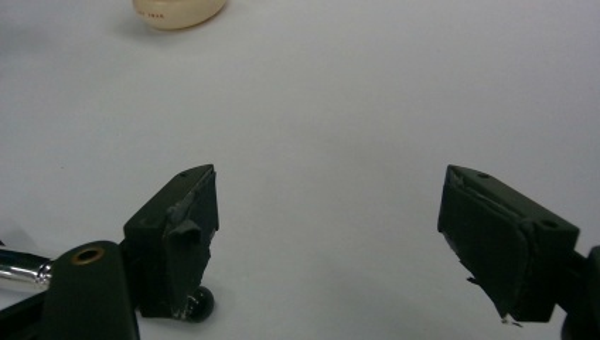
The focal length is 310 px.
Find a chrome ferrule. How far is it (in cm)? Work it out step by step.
Location: (21, 271)
Endpoints: (21, 291), (27, 253)
Apparent span = √((27 − 21)² + (291 − 253)²) = 38 px
Real span ≈ 2.0 cm
Depth = focal length × real span ÷ apparent span = 310 × 2.0 ÷ 38 = 16.3 cm
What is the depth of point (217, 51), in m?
0.295
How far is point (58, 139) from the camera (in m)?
0.246
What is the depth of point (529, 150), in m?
0.188
